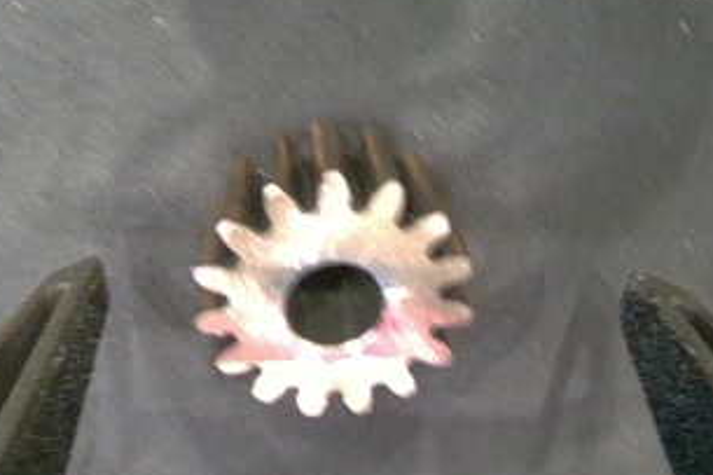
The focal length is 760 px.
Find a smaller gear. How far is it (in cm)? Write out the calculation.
Pixel: (335, 281)
Edge pixels: (253, 393), (422, 181)
Span in the image = sqrt((422 - 253)^2 + (393 - 181)^2) = 271 px
Real span: about 4.3 cm
Depth = focal length * real span / span in the image = 760 * 4.3 / 271 = 12.1 cm
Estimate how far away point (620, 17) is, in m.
0.117
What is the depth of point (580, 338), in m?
0.149
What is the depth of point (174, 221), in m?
0.132
